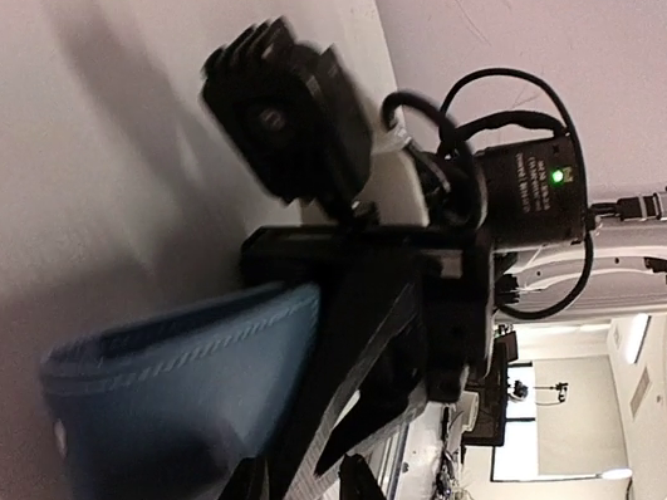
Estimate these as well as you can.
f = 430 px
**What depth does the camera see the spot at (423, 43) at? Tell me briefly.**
It's 57.4 centimeters away.

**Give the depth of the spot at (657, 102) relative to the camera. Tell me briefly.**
Estimated at 51.3 centimeters.

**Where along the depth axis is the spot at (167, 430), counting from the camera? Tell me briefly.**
The camera is 7.6 centimeters from the spot at (167, 430).

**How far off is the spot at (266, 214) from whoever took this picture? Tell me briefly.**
Depth: 20.6 centimeters.

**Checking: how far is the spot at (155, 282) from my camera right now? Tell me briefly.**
Roughly 13.2 centimeters from the viewpoint.

